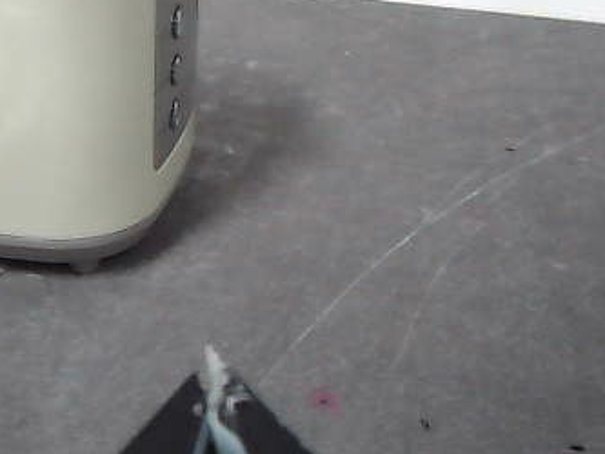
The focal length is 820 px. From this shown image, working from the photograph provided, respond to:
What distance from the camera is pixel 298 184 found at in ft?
1.459

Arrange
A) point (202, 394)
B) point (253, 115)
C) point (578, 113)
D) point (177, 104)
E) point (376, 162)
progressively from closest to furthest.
point (202, 394), point (177, 104), point (376, 162), point (253, 115), point (578, 113)

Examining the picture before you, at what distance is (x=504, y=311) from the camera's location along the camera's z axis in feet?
1.205

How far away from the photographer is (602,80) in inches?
24.51

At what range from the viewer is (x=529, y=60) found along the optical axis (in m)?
0.647

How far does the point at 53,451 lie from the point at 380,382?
0.125m

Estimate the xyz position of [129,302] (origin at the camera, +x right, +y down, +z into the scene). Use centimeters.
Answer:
(-7.3, 3.2, 34.1)

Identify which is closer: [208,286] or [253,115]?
[208,286]

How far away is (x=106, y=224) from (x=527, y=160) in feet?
0.887

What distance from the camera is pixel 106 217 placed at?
0.334 m

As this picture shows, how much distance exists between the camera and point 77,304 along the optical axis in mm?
335

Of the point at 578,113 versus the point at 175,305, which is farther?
the point at 578,113

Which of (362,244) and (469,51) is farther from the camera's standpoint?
(469,51)

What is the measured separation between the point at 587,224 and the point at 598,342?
101 millimetres

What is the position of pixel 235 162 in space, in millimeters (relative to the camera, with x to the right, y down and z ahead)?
(-38, -36, 458)

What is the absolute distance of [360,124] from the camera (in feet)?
1.700

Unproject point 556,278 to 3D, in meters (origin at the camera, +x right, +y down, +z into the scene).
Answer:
(0.116, 0.024, 0.394)

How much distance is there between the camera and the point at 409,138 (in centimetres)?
50.7

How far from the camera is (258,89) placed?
0.547 metres

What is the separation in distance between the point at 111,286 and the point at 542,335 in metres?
0.183

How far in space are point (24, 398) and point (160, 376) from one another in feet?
0.166

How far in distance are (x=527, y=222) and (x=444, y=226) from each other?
0.046 meters

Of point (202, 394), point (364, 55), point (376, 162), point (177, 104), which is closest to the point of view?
point (202, 394)
